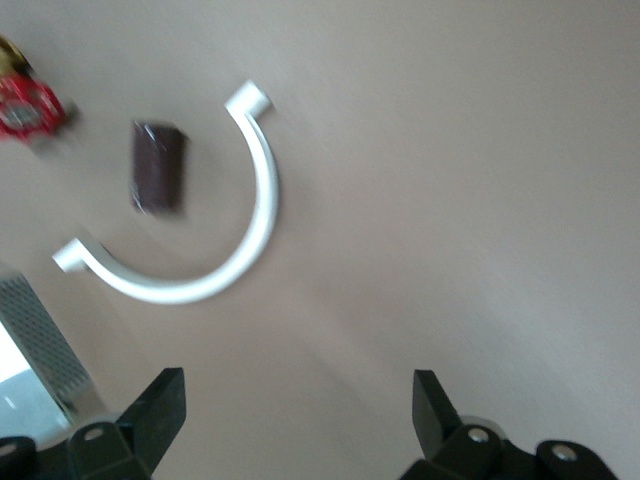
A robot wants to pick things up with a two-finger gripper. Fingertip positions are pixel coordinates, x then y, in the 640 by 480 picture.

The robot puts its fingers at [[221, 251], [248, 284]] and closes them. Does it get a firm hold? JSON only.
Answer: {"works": true}

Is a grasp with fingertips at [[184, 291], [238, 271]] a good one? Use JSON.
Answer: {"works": false, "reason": "too_narrow"}

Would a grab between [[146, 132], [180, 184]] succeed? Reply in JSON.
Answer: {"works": false, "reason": "finger_hits_object"}

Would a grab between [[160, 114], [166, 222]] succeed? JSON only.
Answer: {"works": true}

